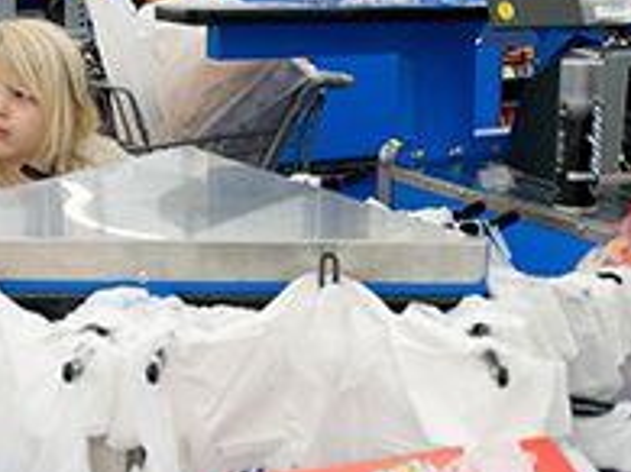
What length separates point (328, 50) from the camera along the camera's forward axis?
2367 mm

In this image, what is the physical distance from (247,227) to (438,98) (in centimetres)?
131

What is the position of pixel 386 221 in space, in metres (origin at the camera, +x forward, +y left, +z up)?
(1.30, -0.06, 0.01)

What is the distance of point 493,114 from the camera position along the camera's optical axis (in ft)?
10.1

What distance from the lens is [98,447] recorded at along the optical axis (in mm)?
1100

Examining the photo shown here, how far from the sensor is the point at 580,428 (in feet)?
4.07

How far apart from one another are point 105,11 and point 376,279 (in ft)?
5.50

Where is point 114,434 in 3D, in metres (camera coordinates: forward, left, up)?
(1.07, 0.15, -0.15)

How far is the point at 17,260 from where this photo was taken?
3.92ft

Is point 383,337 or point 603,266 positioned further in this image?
point 603,266

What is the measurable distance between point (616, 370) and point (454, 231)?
0.62ft

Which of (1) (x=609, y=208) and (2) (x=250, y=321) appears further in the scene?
(1) (x=609, y=208)

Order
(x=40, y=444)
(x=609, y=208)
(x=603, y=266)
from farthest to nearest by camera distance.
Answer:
1. (x=609, y=208)
2. (x=603, y=266)
3. (x=40, y=444)

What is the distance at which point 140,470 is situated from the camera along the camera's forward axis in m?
1.09

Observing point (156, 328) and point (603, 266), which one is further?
point (603, 266)

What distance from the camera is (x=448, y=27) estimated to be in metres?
2.47

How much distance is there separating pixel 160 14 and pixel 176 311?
4.51 feet

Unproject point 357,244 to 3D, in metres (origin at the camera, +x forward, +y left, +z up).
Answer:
(1.20, -0.03, -0.01)

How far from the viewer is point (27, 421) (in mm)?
1071

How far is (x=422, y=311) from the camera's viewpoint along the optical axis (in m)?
1.17

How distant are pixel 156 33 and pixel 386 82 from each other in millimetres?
555

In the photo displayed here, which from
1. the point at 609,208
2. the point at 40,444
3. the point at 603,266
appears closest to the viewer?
the point at 40,444

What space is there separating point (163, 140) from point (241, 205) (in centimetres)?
136
